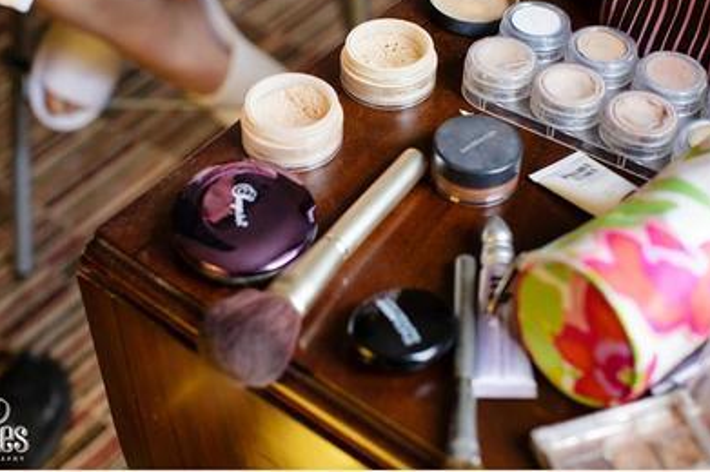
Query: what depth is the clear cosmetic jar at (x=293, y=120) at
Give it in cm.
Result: ~91.1 centimeters
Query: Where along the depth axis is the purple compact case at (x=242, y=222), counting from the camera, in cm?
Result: ~85.9 centimeters
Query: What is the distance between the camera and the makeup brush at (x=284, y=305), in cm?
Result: ~80.3 centimeters
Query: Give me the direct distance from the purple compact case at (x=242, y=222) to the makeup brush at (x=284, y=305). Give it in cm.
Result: ~7.1 centimeters
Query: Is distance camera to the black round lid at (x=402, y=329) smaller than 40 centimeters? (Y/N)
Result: N
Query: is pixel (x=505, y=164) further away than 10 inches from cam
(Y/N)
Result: Y
